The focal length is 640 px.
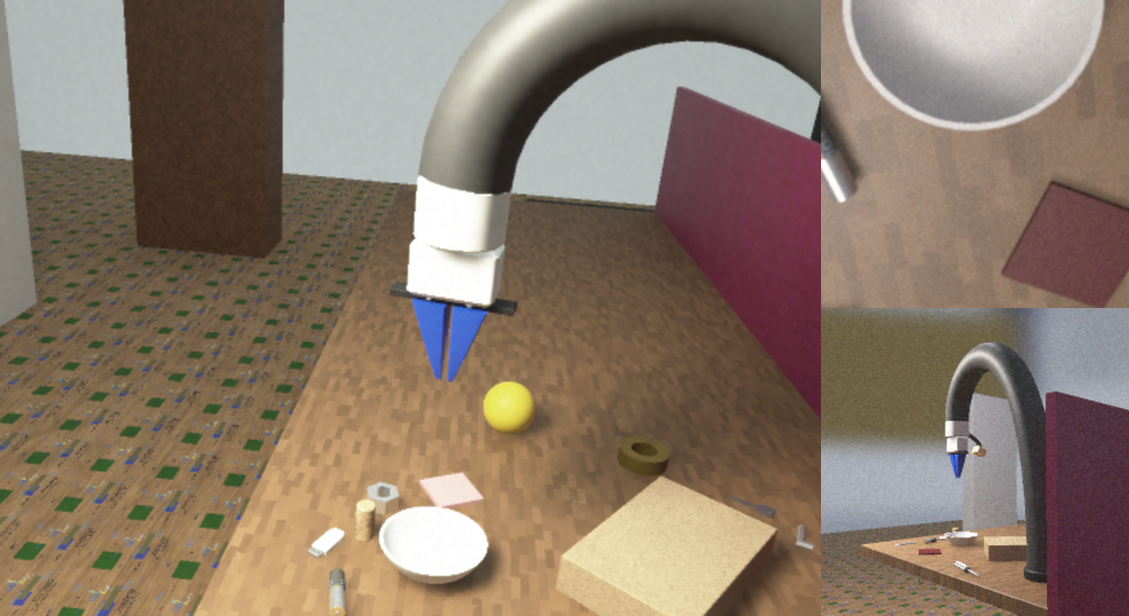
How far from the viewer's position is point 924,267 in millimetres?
347

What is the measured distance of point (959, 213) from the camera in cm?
33.2

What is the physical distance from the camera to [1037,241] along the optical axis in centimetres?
33.7

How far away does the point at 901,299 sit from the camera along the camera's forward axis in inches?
14.04

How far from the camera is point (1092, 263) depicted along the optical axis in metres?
0.34
